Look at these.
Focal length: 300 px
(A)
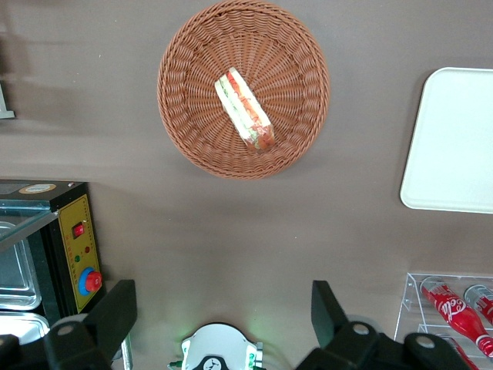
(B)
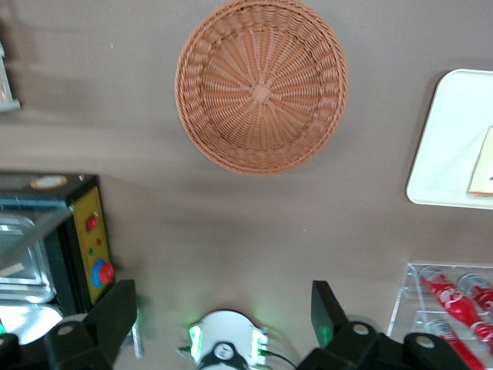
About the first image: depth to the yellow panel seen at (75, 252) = 59.1 cm.
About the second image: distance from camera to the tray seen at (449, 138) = 58.2 cm.
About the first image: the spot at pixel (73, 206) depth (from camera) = 57.7 cm.
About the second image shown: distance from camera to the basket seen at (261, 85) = 54.6 cm.
